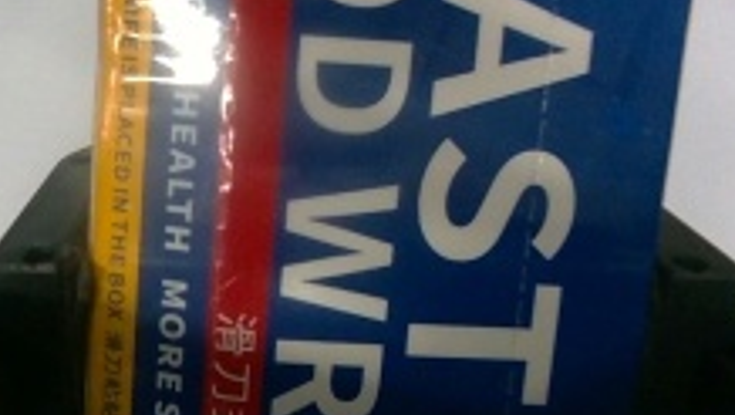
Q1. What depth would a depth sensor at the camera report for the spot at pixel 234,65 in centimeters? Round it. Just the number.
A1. 6

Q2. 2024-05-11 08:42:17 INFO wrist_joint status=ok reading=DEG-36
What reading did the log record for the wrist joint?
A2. The log recorded a reading of DEG-36.

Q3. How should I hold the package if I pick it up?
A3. Gently, without crushing its sides

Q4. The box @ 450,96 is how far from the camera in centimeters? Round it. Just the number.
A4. 6

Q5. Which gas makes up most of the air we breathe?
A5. Nitrogen

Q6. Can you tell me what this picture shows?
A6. A close-up of a mostly blue printed box turned sideways, with dark gripper-like parts on either side and a pale background.

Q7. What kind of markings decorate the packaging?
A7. Colored stripes and large white letters

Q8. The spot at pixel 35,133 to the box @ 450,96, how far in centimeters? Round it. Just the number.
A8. 22

